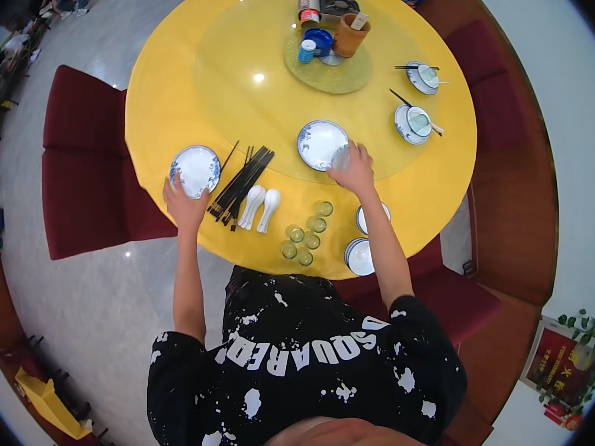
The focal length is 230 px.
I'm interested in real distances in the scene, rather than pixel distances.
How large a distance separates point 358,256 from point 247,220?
35.1 cm

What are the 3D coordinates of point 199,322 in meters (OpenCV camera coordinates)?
(-0.209, 0.214, 0.428)

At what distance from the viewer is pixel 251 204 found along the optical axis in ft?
2.196

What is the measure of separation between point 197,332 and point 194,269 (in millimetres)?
145

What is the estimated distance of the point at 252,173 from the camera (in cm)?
67.0

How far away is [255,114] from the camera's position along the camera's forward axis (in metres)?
0.671

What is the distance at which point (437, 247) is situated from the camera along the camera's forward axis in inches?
42.39

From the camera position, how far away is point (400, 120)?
2.241 ft

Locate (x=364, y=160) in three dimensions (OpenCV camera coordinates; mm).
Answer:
(167, -157, 546)

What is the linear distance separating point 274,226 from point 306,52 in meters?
0.571

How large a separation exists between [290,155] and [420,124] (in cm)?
46.2

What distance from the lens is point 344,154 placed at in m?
0.609

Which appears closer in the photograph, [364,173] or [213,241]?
[364,173]

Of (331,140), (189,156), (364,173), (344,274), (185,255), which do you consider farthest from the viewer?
(344,274)

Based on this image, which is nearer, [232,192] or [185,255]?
[185,255]

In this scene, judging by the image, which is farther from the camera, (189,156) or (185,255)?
(189,156)

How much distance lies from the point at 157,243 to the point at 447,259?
7.199ft

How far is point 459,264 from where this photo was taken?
5.168ft

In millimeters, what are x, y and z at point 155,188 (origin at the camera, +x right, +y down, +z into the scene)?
(-469, -115, 651)

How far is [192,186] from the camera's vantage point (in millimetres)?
613

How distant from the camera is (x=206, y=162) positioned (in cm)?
61.3

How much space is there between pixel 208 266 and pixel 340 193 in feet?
3.370

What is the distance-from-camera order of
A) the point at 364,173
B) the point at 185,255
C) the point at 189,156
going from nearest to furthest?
the point at 185,255 < the point at 364,173 < the point at 189,156
